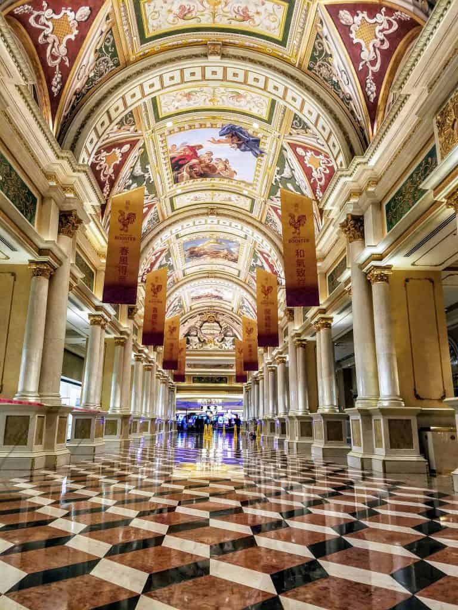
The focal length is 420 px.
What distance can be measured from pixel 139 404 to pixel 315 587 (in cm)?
2046

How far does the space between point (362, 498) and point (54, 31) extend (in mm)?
10711

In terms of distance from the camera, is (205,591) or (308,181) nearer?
(205,591)

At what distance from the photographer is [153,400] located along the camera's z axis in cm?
2767

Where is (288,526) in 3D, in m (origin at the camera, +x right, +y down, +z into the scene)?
(0.56, 2.09, 4.01)

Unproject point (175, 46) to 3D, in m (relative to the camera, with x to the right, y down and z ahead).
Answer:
(-1.50, -7.21, 11.81)

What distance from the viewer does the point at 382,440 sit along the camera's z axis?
861 centimetres

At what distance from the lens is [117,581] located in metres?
2.57

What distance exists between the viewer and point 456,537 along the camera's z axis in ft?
12.0

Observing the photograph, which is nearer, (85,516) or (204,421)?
(85,516)

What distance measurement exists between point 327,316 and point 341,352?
8.62 meters

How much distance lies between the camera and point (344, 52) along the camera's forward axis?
10.1 meters

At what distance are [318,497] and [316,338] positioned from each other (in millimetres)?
10432

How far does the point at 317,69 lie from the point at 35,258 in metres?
8.73

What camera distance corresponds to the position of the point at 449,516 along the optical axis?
4.50 metres

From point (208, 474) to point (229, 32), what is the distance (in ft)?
37.0

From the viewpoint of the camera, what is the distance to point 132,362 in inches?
893

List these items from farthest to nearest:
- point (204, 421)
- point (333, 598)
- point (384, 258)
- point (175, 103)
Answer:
point (204, 421)
point (175, 103)
point (384, 258)
point (333, 598)

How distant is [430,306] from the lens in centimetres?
961

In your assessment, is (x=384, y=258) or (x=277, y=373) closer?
(x=384, y=258)

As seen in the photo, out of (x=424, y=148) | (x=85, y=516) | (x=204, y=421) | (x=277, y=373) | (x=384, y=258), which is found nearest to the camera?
(x=85, y=516)

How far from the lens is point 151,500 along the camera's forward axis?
523 centimetres

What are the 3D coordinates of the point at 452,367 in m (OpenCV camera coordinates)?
(9.60, 2.70, 18.23)
